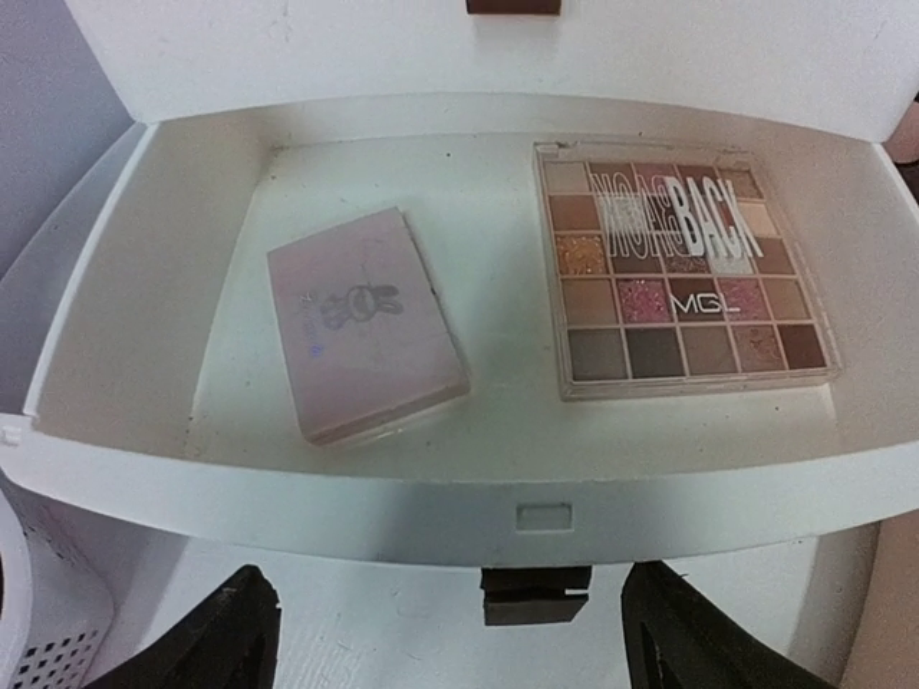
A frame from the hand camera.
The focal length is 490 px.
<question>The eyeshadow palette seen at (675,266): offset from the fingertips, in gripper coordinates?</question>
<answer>right 77 mm; up 44 mm; forward 89 mm</answer>
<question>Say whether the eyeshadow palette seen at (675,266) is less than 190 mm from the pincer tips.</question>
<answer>yes</answer>
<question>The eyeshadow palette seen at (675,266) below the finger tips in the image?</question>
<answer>no</answer>
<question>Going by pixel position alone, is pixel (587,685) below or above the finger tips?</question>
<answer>below</answer>
